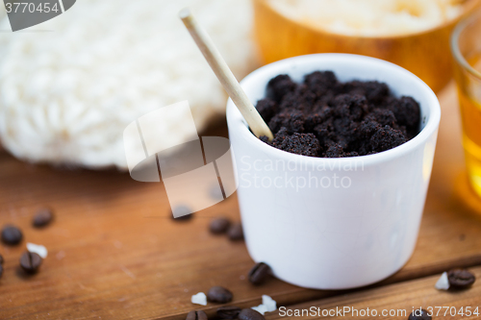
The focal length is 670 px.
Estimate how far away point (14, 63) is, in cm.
30.9
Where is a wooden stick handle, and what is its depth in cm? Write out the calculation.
Location: (225, 75)
Edge pixels: (182, 10), (269, 139)
Apparent span = √((269 − 182)² + (139 − 10)²) = 156 px
True span ≈ 5.3 cm
Depth = focal length × true span ÷ apparent span = 670 × 5.3 ÷ 156 = 22.8 cm
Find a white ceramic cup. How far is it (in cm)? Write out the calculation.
Location: (333, 192)
Edge pixels: (310, 286), (364, 58)
Apparent span = √((364 − 310)² + (286 − 58)²) = 234 px
True span ≈ 8.3 cm
Depth = focal length × true span ÷ apparent span = 670 × 8.3 ÷ 234 = 23.8 cm
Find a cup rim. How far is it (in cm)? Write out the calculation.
Location: (367, 160)
Edge pixels: (226, 111), (440, 113)
Apparent span = √((440 − 226)² + (113 − 111)²) = 214 px
True span ≈ 7.3 cm
Depth = focal length × true span ÷ apparent span = 670 × 7.3 ÷ 214 = 22.9 cm
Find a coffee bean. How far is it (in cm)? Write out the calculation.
Location: (460, 279)
Edge pixels: (447, 278), (475, 280)
Apparent span = √((475 − 447)² + (280 − 278)²) = 28 px
True span ≈ 1.0 cm
Depth = focal length × true span ÷ apparent span = 670 × 1.0 ÷ 28 = 23.9 cm
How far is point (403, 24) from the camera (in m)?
0.283
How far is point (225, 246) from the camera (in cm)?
27.5
